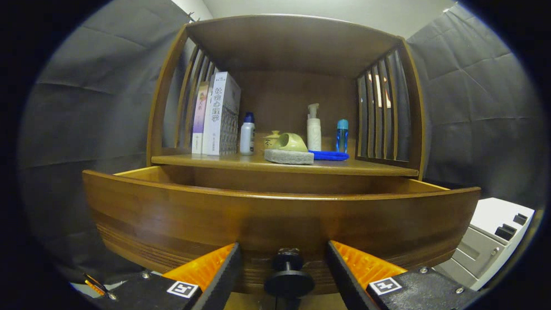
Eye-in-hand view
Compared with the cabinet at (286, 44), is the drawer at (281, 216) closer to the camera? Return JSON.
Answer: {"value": true}
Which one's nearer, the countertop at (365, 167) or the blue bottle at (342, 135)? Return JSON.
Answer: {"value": "countertop"}
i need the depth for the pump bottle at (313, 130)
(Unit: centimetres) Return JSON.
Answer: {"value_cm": 54.1}
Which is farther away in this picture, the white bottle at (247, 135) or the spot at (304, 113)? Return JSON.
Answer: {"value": "spot at (304, 113)"}
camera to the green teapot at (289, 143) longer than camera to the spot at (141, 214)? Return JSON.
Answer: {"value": true}
